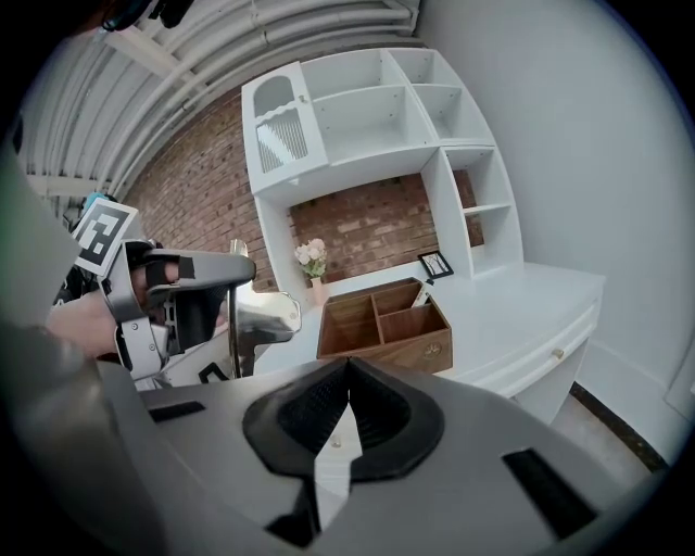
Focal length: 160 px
(1) distance camera pixel (x=460, y=329)
[a] 158 millimetres
[b] 574 millimetres
[c] 301 millimetres
Solution: [c]
(2) Estimate depth: pixel (x=272, y=354).
[a] 400 millimetres
[b] 819 millimetres
Solution: [a]
(3) Would you say pixel (x=451, y=335) or pixel (x=416, y=268) is farther from the camera?
[a] pixel (x=416, y=268)
[b] pixel (x=451, y=335)
Solution: [a]
